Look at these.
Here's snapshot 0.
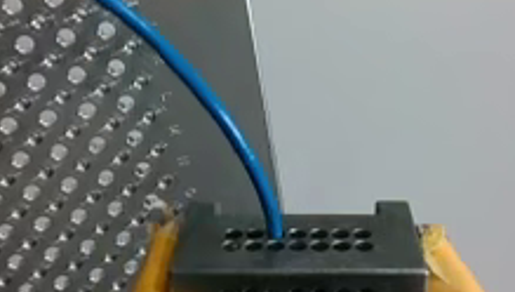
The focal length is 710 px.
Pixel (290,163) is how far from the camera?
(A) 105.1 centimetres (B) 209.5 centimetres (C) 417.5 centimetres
A

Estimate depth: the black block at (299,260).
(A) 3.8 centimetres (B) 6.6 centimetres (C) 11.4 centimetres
C

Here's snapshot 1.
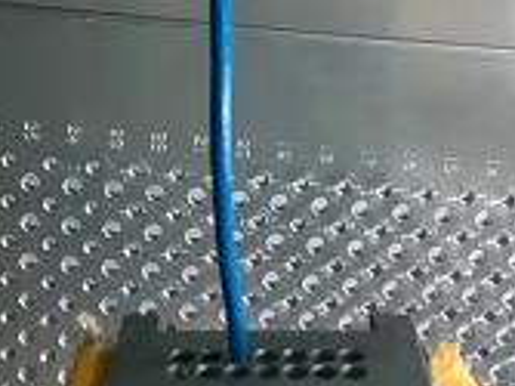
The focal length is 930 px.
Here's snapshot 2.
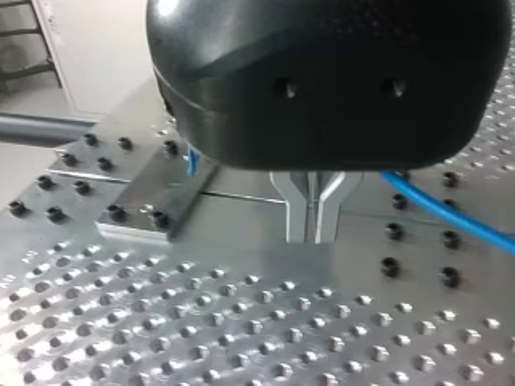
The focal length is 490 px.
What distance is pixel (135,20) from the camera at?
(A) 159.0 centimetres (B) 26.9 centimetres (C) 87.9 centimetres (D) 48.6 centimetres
A

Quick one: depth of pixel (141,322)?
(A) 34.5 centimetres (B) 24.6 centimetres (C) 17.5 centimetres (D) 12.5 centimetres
B

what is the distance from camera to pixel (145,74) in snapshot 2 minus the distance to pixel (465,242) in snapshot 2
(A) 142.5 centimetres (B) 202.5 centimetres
A

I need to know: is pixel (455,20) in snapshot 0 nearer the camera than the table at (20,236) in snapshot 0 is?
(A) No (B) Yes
A

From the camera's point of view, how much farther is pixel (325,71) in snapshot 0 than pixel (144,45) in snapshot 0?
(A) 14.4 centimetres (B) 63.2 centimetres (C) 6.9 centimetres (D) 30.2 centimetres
B

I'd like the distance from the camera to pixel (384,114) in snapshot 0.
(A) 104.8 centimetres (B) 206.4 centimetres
A

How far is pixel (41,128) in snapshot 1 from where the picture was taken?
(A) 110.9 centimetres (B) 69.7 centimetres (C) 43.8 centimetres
C

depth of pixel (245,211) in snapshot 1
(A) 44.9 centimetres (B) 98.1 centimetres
A

